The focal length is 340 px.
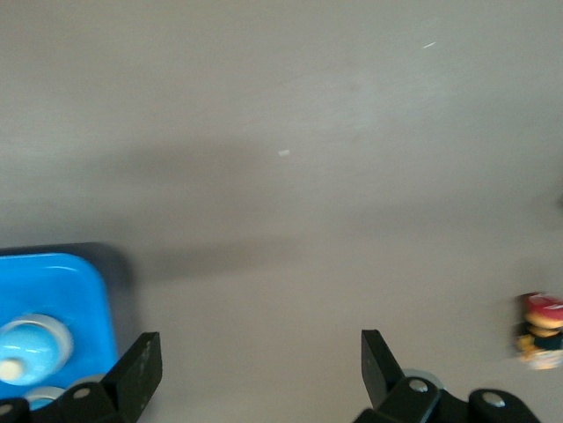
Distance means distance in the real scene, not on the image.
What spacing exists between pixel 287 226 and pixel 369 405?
0.24m

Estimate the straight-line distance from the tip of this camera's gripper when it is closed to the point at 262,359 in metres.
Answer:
0.23

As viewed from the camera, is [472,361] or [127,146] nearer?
[127,146]

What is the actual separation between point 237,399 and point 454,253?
0.29 m

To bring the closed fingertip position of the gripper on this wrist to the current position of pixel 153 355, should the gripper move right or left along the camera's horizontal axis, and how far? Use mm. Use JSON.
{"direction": "left", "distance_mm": 43}

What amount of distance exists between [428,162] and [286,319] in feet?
0.71

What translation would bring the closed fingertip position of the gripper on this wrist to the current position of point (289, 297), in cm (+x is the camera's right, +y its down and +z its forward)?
(1.7, 2.9, 19.4)

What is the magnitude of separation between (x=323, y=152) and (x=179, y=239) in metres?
0.16

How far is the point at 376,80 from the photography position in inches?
12.48

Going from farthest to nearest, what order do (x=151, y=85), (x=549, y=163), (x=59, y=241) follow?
1. (x=549, y=163)
2. (x=59, y=241)
3. (x=151, y=85)

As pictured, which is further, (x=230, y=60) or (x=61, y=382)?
(x=61, y=382)

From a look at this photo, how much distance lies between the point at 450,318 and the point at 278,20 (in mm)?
355

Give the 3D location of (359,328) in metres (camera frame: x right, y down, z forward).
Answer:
(0.083, 0.126, 0.372)

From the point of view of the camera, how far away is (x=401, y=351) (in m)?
0.38

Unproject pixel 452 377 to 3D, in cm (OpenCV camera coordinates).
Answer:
(19.9, 19.3, 39.7)

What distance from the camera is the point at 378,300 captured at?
1.205 ft

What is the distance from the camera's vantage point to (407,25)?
12.14 inches

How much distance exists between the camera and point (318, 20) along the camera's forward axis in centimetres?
30.2

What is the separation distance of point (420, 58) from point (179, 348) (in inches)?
14.80

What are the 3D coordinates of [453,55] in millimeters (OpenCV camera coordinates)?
(160, -148, 317)

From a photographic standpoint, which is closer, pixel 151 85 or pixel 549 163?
pixel 151 85

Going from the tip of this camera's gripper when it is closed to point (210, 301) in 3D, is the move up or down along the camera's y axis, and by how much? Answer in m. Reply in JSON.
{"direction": "down", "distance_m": 0.032}

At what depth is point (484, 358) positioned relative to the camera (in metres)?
0.39

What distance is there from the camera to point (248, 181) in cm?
32.8

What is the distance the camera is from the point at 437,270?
0.36m

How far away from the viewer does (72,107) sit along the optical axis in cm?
30.1

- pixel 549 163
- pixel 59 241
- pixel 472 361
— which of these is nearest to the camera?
pixel 59 241
